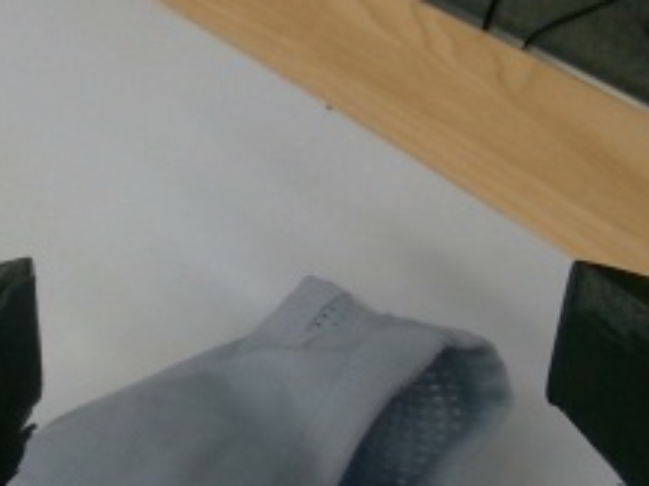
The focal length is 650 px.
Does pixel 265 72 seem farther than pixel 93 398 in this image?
Yes

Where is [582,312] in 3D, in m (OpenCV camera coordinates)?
(0.035, 0.010, 0.094)

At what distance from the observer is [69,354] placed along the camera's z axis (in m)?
0.21

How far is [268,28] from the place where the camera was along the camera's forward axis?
12.84 inches

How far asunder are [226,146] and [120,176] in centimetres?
4.4

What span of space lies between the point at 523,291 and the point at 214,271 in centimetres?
10.4

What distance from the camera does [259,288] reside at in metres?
0.22

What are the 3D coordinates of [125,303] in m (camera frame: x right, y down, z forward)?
(-0.070, 0.021, 0.218)

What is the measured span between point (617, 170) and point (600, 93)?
0.142 ft

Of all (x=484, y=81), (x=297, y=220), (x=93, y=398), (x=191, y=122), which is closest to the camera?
(x=93, y=398)

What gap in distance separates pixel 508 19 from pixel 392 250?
1.12 m

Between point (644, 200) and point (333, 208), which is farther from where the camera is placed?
point (644, 200)

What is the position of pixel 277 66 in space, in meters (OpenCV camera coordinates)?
(-0.024, -0.085, 0.312)

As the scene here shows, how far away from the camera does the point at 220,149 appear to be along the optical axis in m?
0.26

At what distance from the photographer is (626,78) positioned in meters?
1.16

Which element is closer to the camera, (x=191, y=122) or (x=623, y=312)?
(x=623, y=312)

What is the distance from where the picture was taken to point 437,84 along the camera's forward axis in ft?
1.00

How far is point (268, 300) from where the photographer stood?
22.0cm

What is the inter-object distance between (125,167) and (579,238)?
0.587 ft

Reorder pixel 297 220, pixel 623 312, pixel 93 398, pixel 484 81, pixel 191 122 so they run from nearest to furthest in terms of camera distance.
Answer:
pixel 623 312 < pixel 93 398 < pixel 297 220 < pixel 191 122 < pixel 484 81

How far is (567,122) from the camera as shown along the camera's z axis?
0.30 m

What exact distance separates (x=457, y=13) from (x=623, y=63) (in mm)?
292

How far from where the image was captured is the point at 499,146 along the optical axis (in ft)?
0.94
